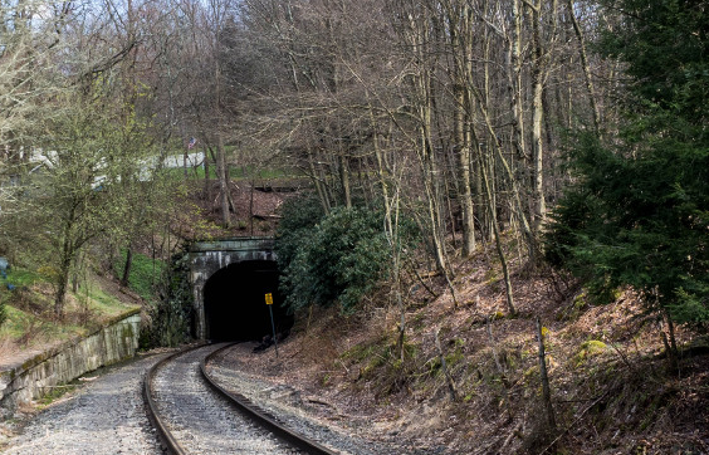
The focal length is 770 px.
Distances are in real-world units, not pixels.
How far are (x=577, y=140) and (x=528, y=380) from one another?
12.3ft

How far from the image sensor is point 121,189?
1047 inches

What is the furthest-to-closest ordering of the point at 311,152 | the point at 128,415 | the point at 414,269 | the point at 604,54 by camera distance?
the point at 311,152 > the point at 414,269 > the point at 128,415 > the point at 604,54

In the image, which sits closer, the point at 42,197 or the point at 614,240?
the point at 614,240

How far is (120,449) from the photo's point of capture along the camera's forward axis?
1001cm

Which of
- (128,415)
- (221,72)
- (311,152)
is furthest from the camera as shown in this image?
(221,72)

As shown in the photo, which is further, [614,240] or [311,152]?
[311,152]

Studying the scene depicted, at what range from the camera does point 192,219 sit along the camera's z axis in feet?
135

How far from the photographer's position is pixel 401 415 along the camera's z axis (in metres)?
12.4

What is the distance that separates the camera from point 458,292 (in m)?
16.3

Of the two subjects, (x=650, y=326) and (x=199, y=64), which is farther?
(x=199, y=64)

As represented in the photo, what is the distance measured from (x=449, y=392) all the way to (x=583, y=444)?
4.09m

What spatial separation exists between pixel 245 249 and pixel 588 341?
29.4 meters

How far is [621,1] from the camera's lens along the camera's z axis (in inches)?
327

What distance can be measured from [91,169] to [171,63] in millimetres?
17742

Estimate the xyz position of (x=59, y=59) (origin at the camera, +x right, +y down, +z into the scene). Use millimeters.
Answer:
(-10686, -6080, 27087)

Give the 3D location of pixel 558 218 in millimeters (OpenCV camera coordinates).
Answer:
(3000, -146, 11614)

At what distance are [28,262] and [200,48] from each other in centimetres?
2074

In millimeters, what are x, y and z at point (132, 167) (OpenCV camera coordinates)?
(-8040, -2162, 27328)

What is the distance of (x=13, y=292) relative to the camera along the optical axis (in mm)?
25329

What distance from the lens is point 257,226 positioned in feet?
141

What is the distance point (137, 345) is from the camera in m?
35.4

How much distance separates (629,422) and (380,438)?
4264 millimetres
